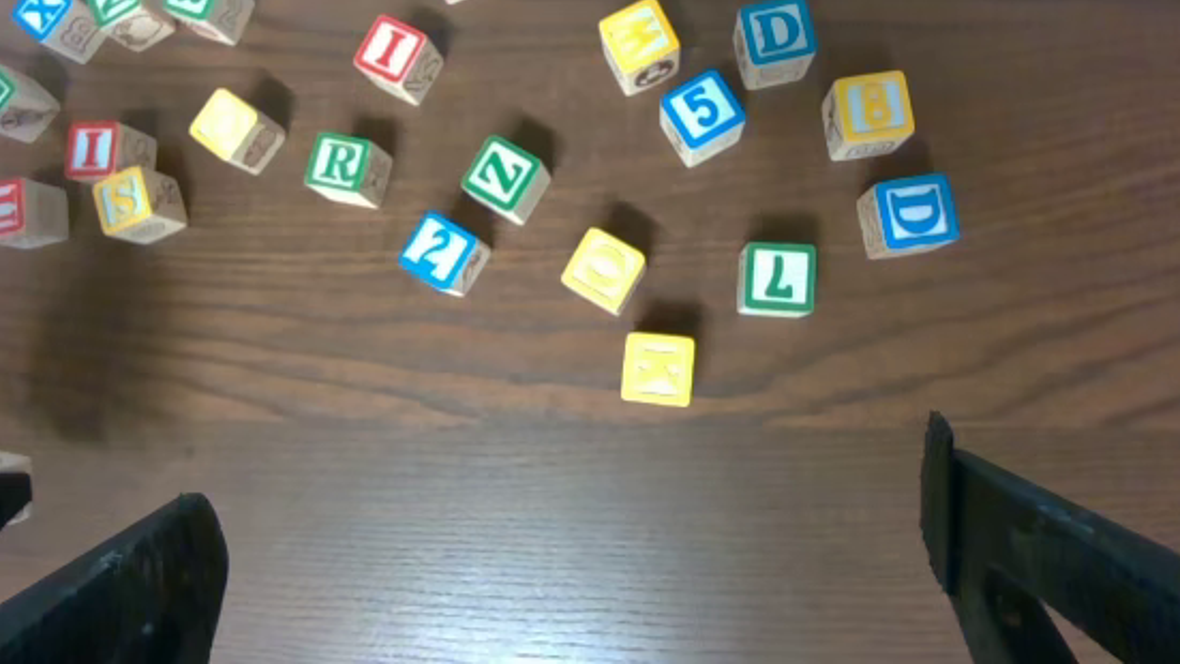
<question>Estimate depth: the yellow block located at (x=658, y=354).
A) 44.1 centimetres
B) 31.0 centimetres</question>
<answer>B</answer>
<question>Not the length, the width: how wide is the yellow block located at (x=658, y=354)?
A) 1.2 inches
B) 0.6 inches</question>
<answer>A</answer>
